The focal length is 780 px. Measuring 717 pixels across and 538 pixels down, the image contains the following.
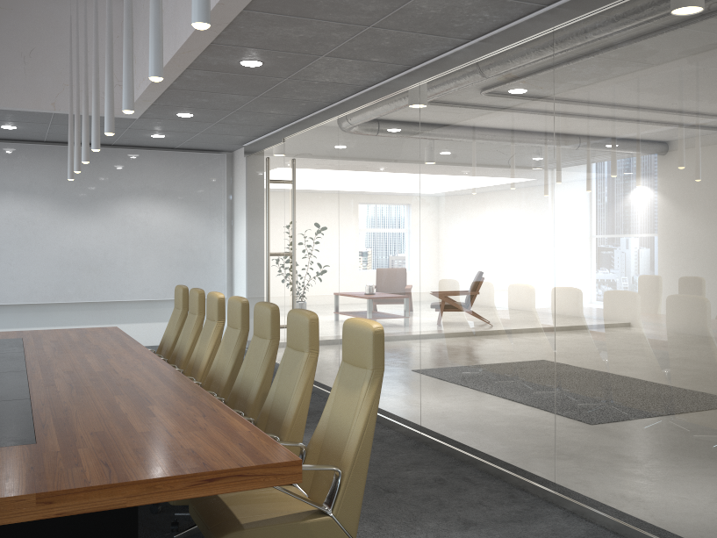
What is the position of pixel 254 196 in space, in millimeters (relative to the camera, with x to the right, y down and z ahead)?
(-1639, -1148, 12276)

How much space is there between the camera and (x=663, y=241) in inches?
177

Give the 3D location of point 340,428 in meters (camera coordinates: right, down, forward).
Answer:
(-0.10, 0.88, 4.33)

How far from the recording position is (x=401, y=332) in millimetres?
7631

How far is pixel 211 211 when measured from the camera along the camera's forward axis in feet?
43.7

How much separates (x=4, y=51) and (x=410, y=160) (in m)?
5.25

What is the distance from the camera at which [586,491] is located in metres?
5.16

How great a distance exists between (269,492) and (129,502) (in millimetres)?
1402

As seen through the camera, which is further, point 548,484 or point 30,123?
point 30,123

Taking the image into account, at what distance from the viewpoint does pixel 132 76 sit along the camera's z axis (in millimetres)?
4723

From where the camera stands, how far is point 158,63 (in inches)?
149

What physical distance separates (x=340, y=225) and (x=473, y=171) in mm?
2895

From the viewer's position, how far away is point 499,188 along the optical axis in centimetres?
604

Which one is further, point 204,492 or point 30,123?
point 30,123

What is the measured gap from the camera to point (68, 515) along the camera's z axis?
3004 mm

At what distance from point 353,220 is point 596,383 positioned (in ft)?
13.7

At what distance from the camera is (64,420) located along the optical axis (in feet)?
13.8

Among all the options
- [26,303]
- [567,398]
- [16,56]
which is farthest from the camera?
[26,303]

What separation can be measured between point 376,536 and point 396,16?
360cm

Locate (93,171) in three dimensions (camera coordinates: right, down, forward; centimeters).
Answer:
(-422, -156, 1254)

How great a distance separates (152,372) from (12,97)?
517cm

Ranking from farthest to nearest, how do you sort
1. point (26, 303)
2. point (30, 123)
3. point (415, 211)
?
point (26, 303) → point (30, 123) → point (415, 211)

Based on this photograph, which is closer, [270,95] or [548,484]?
[548,484]
